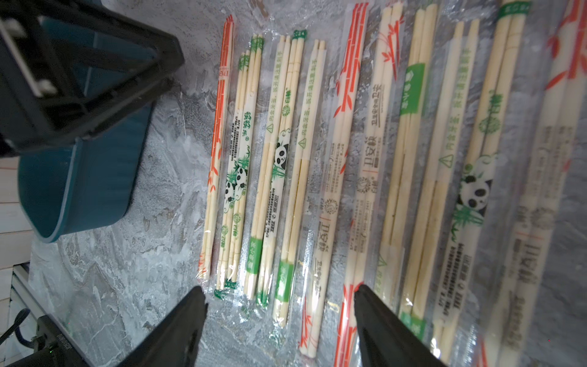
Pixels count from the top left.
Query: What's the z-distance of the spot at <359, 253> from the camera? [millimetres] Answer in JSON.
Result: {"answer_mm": 132}
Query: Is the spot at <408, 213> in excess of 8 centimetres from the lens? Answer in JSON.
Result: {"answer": true}
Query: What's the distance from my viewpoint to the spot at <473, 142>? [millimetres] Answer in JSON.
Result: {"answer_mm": 108}
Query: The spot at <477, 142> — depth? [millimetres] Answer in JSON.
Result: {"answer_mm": 107}
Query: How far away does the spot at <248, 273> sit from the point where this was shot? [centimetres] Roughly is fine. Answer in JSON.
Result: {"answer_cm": 17}
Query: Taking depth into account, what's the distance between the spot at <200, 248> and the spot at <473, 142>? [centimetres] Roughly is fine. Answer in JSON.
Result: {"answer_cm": 22}
